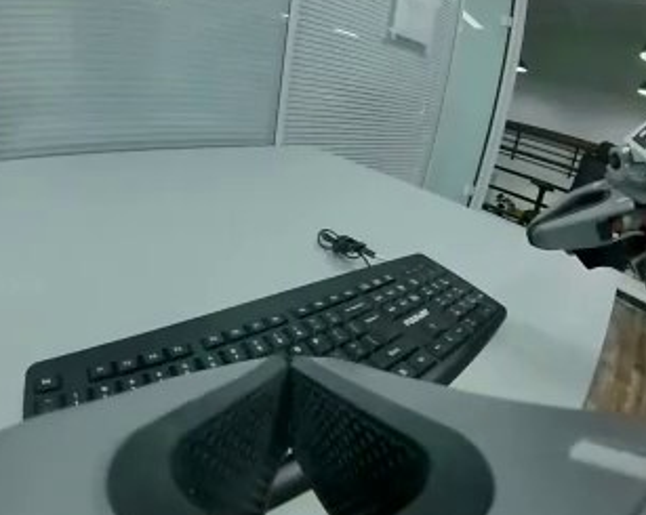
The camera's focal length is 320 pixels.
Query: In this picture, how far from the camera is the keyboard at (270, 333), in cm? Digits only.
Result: 27
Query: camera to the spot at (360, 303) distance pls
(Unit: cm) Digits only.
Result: 33
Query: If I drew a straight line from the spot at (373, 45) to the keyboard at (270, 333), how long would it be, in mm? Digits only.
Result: 1323
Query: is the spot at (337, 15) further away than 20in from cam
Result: yes
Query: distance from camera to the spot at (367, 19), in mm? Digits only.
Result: 1067
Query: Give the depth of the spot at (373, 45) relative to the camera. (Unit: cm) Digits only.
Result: 115
